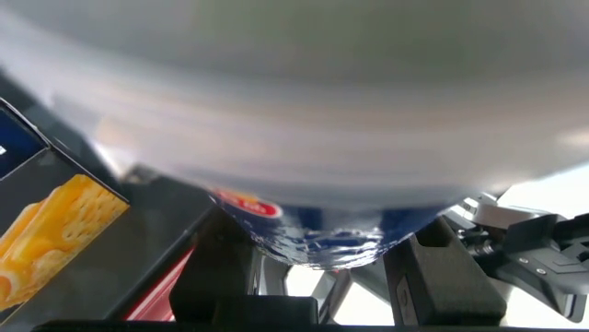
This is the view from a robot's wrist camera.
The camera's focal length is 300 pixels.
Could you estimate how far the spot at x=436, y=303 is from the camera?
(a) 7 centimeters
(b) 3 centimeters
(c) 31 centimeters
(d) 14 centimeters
(a) 7 centimeters
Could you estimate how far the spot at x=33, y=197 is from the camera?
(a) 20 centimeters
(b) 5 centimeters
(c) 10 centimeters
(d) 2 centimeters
(c) 10 centimeters
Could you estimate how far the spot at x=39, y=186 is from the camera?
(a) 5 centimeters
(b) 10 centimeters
(b) 10 centimeters
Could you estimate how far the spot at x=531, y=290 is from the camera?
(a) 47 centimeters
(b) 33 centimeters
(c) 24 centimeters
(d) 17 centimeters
(b) 33 centimeters
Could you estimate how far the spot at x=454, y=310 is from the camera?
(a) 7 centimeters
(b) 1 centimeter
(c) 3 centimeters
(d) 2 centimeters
(a) 7 centimeters
